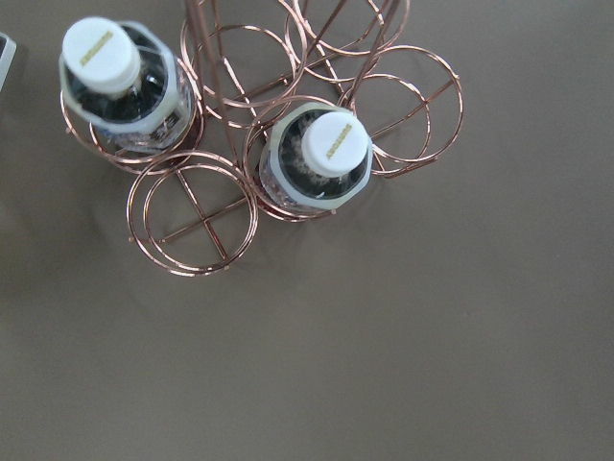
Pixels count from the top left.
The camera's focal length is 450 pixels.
Let me know the depth of point (9, 99). In centimetres, please.
40.0 cm or so.

Let me know the depth of point (580, 397). In centimetres, please.
47.4 cm or so.

Let me know the depth of point (259, 72). In centimetres, please.
43.7 cm or so.

Let me know the depth of point (35, 216). In centimetres, please.
39.9 cm or so.

Let me know the depth of point (211, 373). In centimetres, please.
41.6 cm or so.

Let me know the depth of point (495, 303). In centimetres, please.
46.4 cm or so.

Judge whether point (23, 57) lies more than 80 cm away from the camera.
no

